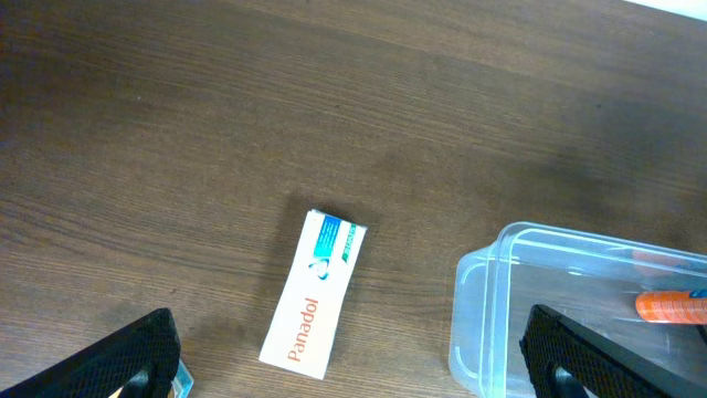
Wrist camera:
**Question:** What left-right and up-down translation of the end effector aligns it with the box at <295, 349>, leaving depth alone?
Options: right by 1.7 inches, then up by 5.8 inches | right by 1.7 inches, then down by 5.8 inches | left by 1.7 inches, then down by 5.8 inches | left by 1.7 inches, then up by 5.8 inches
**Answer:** left by 1.7 inches, then down by 5.8 inches

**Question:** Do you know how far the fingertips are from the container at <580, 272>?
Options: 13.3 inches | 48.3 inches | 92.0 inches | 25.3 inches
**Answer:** 13.3 inches

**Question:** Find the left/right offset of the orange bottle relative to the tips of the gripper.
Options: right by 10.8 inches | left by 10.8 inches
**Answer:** right by 10.8 inches

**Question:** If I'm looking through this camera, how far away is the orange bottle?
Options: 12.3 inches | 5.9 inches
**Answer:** 12.3 inches

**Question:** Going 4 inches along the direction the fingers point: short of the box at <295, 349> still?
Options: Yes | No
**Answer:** Yes

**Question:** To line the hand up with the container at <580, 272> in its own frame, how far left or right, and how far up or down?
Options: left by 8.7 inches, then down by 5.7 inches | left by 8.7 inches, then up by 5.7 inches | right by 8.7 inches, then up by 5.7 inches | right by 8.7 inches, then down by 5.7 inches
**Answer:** right by 8.7 inches, then down by 5.7 inches

